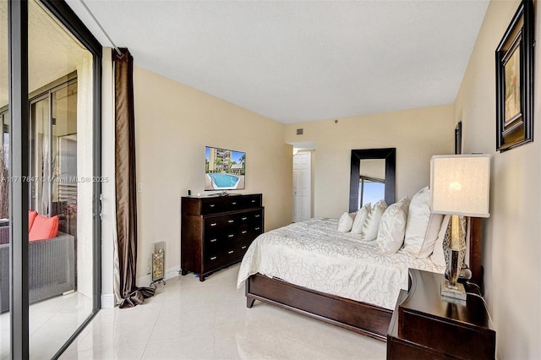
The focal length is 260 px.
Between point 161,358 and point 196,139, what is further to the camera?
point 196,139

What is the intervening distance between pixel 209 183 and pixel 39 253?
2.23m

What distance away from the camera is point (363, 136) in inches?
195

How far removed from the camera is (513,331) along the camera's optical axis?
121cm

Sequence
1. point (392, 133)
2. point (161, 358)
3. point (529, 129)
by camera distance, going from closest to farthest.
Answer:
point (529, 129), point (161, 358), point (392, 133)

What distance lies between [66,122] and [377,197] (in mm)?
4606

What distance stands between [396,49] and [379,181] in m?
2.73

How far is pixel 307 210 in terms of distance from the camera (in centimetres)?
722

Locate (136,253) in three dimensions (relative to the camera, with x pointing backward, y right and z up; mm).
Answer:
(-2844, -1491, -823)

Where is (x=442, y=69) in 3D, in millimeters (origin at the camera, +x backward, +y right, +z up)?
(-2959, 1992, 1277)

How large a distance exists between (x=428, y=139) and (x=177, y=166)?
4137 millimetres

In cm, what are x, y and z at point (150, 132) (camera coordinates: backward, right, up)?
(-315, -147, 59)

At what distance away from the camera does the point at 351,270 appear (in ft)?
7.02

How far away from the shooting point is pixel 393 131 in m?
4.69

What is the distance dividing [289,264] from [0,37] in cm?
256

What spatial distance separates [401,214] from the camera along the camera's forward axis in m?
2.18

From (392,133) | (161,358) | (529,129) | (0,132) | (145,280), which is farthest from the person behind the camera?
(392,133)

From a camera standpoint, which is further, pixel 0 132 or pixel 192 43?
pixel 192 43

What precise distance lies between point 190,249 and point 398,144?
3.93 meters

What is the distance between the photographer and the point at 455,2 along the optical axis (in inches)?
72.7

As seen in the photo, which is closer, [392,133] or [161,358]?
[161,358]

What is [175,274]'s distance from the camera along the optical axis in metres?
3.42

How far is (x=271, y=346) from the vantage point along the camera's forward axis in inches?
80.3
